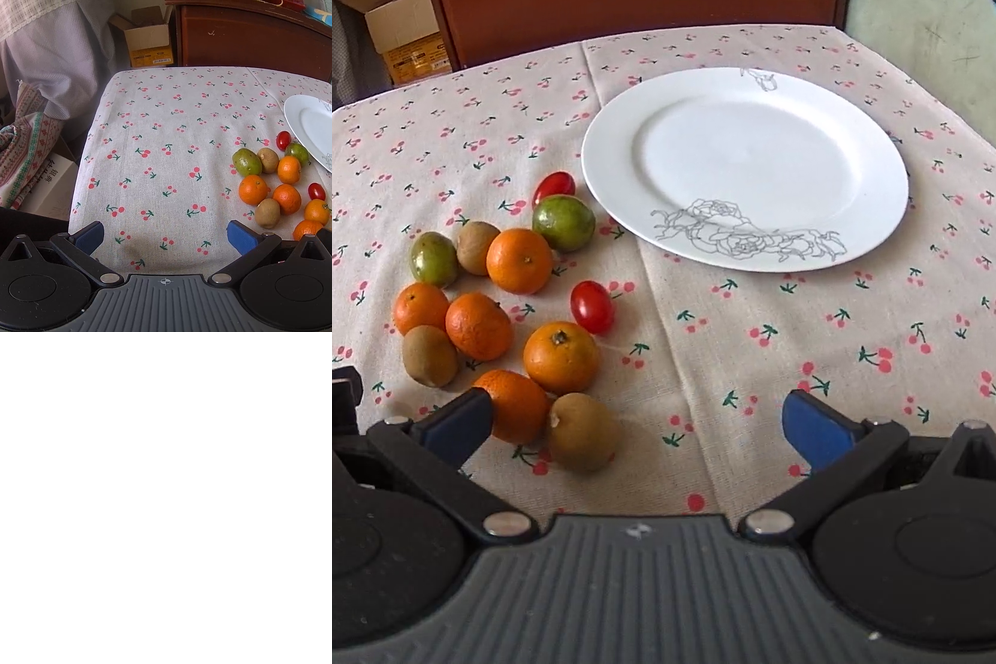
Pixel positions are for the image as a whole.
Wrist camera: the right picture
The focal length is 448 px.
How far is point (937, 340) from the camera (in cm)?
18.3
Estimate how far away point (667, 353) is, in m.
0.192
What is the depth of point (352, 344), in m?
0.205
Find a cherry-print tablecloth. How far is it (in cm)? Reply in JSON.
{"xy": [883, 305], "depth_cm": 19.9}
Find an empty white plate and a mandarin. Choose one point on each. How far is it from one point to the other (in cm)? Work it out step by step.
Empty white plate: pixel (872, 173), depth ≈ 24.3 cm
Mandarin: pixel (518, 404), depth ≈ 15.7 cm
Difference across the image ≈ 22.0 cm
Depth difference = 24.3 − 15.7 = 8.6 cm
Straight-line distance = √(difference across the image² + depth difference²) = √(22.0² + 8.6²) = 23.6 cm
